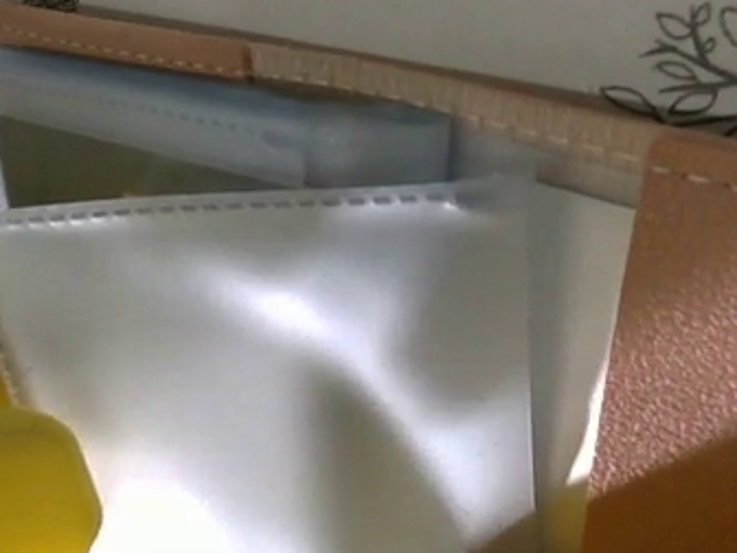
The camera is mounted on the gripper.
- the point at (505, 339) distance to camera: 0.078 metres.
- distance between the point at (209, 367) and the point at (492, 358): 0.031 metres.
- the point at (492, 358) observed depth: 0.079 metres.
- the point at (360, 501) distance from lens: 0.092 metres.
- depth reading for the point at (209, 367): 0.091 metres.
- nearer the camera, the point at (606, 426) or the point at (130, 518): The point at (606, 426).
- the point at (191, 58) z-depth: 0.092 metres.
